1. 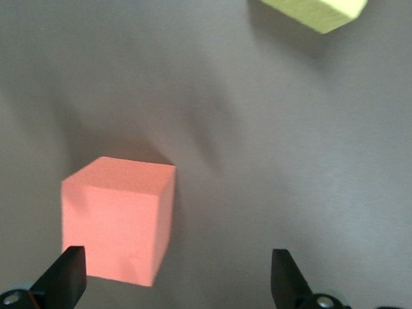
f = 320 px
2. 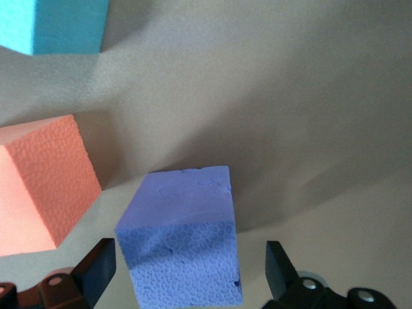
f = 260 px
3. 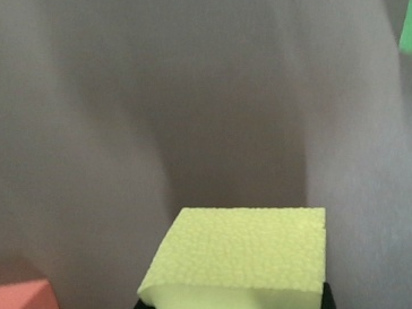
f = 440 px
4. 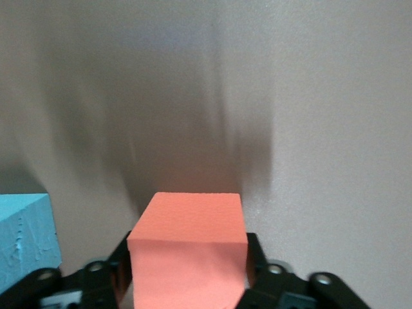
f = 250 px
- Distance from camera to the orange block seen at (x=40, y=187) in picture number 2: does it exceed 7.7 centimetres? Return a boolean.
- true
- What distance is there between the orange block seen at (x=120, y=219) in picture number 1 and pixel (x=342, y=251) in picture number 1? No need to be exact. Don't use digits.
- seventeen centimetres
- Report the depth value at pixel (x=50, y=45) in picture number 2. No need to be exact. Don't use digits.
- ten centimetres
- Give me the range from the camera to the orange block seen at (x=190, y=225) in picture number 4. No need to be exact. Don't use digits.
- thirteen centimetres
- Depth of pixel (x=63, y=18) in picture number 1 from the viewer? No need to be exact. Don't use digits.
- twenty-two centimetres
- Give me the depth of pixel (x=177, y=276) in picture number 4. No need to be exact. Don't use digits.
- thirteen centimetres
